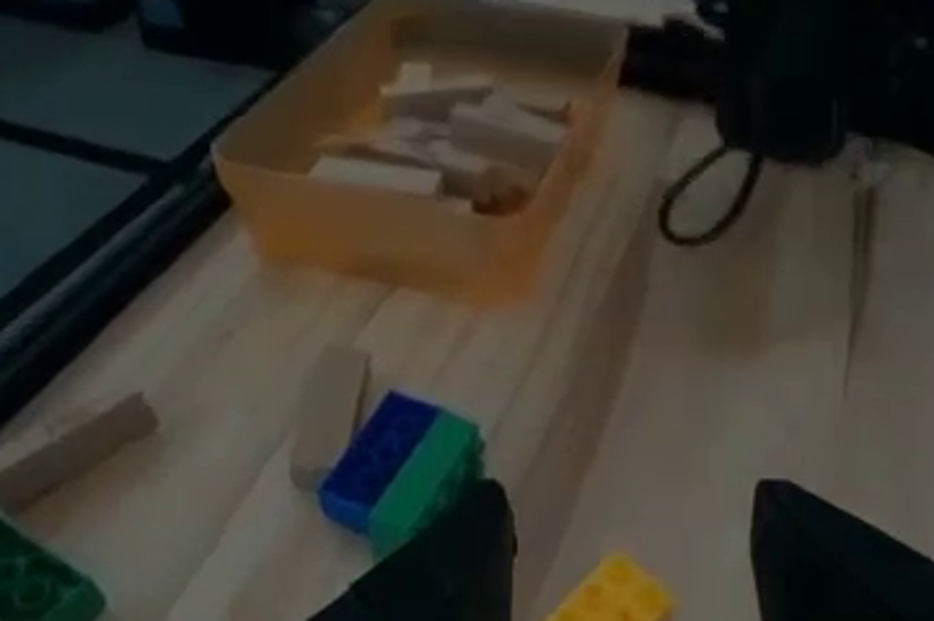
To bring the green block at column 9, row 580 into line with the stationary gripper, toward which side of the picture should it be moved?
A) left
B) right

B)

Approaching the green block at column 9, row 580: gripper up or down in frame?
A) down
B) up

A)

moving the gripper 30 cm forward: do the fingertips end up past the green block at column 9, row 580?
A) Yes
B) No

A)

